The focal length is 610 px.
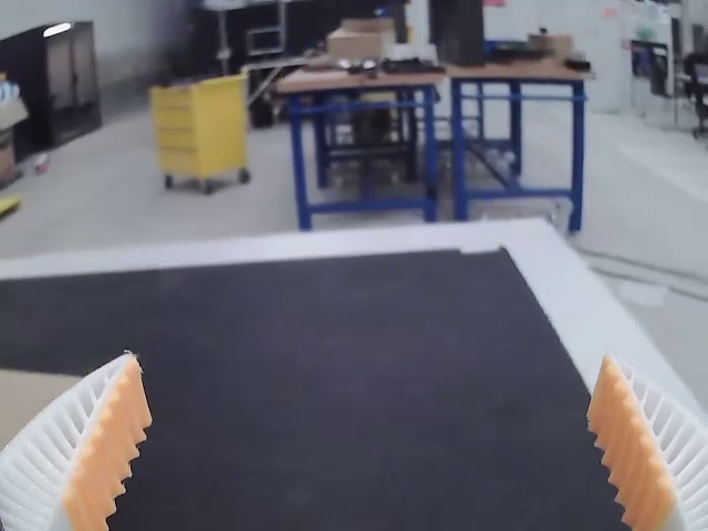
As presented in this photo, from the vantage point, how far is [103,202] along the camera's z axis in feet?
16.44

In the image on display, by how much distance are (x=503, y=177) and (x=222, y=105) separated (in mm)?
2424

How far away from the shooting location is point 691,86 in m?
5.94

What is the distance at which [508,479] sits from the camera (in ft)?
1.60

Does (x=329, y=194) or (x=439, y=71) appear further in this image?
(x=329, y=194)

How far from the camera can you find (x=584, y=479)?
472mm

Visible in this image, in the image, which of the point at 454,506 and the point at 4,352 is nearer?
the point at 454,506

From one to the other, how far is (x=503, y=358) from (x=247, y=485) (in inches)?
12.98

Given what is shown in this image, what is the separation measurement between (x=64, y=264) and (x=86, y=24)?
23.018ft

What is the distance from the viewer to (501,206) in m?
3.98

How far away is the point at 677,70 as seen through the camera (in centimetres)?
629.6

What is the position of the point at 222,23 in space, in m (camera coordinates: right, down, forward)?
(-1.663, -3.044, 6.523)

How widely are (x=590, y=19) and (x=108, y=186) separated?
5982 millimetres

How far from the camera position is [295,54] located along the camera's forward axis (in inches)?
259.47

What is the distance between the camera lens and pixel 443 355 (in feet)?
2.30

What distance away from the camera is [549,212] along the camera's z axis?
3861 mm

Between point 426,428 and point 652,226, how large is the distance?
3661 mm

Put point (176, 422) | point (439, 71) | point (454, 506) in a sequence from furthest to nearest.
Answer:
point (439, 71), point (176, 422), point (454, 506)

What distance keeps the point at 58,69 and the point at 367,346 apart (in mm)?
7417

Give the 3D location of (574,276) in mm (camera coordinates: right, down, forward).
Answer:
(326, -4, 890)

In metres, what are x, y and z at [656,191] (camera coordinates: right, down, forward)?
(2.389, -0.706, 4.380)

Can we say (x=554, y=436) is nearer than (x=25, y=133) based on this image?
Yes

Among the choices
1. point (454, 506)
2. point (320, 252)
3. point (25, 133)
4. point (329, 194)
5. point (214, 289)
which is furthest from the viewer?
point (25, 133)
